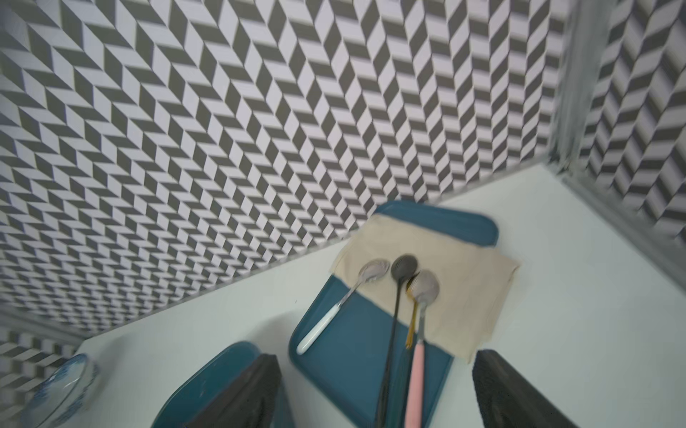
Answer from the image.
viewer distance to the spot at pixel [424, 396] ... 264 mm
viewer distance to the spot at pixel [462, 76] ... 341 mm
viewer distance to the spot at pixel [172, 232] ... 478 mm
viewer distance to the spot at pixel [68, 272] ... 514 mm
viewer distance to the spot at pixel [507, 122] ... 388 mm
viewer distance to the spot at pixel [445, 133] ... 393 mm
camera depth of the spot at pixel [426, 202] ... 475 mm
